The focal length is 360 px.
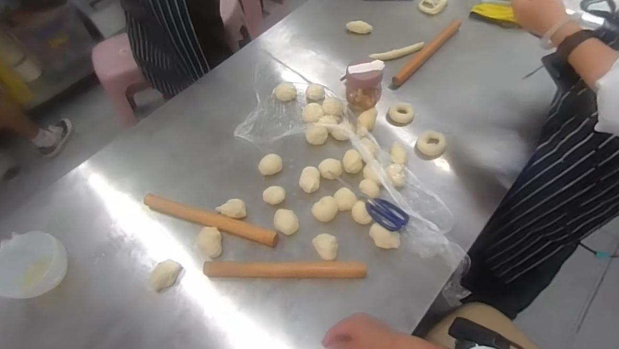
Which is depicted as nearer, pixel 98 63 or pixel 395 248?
pixel 395 248

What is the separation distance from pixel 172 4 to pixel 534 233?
1148 millimetres

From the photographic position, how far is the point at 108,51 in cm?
155.9

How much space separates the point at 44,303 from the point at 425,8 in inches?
46.58

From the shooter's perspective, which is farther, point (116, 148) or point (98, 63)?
point (98, 63)

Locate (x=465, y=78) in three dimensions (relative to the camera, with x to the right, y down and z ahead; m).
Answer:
(0.408, -0.252, 0.938)

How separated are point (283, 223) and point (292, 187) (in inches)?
3.91

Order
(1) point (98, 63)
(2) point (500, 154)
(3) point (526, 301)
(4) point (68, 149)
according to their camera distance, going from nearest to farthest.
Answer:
(2) point (500, 154)
(3) point (526, 301)
(1) point (98, 63)
(4) point (68, 149)

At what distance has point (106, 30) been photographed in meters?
2.048

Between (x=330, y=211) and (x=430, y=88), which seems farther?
(x=430, y=88)

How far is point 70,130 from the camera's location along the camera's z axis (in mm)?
1874

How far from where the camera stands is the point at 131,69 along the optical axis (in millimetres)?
1599

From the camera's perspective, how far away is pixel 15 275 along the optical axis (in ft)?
2.166

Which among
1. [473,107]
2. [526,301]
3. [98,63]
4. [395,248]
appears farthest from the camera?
[98,63]

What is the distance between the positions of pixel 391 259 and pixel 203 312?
35.4cm

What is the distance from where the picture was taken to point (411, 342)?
501 mm

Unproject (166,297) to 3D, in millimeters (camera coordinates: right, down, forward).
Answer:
(-263, 225, 657)

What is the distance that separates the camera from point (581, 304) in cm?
123.3

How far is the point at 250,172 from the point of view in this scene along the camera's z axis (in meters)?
0.796

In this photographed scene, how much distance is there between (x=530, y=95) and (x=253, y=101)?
0.688 metres

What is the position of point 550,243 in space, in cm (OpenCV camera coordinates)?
(56.0, 15.9, 83.1)

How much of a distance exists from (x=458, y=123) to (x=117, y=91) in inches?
55.71

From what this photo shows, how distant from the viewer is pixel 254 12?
2144 mm
